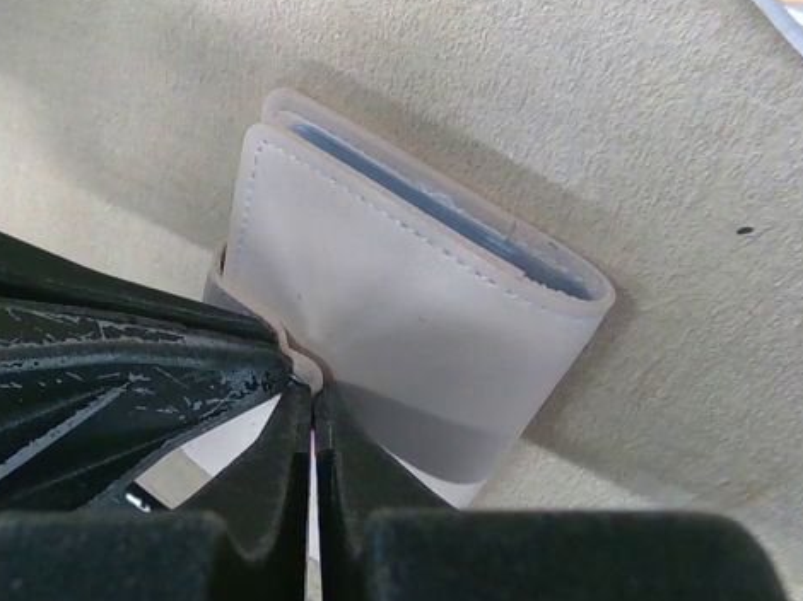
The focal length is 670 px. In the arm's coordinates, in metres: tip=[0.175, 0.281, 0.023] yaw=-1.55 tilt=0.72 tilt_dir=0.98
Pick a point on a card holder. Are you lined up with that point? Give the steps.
Card holder: at (405, 291)
Where the gripper would land if it went straight down: (360, 360)
Gap right in the image ≈ 0.022 m
Gap up in the image ≈ 0.033 m
Image right, in the arm's axes = (cos(yaw), sin(yaw)) = (cos(-1.55), sin(-1.55)) = (0.021, -1.000)
Image up, in the arm's axes = (-sin(yaw), cos(yaw)) = (1.000, 0.021)
Move = gap right * image right + gap up * image up = 0.022 * (0.021, -1.000) + 0.033 * (1.000, 0.021) = (0.033, -0.021) m
New position = tip + move = (0.175, 0.281) + (0.033, -0.021) = (0.208, 0.260) m
Distance to move = sqrt(0.033^2 + (-0.021)^2) = 0.039 m
Lined up (within 0.02 m)? 0.039 >= 0.02, so no
